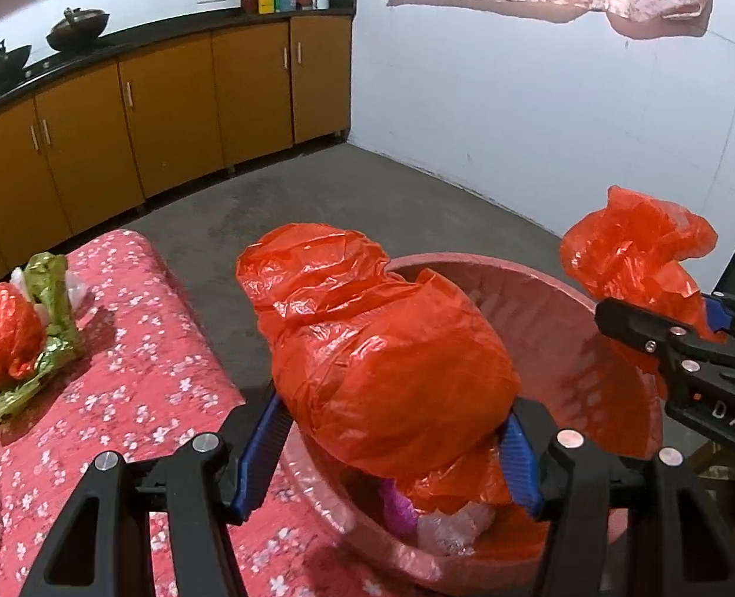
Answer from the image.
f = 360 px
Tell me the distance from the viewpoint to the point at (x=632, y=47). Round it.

68 cm.

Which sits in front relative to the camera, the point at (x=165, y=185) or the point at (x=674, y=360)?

The point at (x=674, y=360).

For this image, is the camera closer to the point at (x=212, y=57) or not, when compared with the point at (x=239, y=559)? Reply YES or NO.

NO.

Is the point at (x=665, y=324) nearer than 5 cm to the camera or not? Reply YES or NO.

NO.

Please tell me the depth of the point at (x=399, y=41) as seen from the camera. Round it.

135 cm.

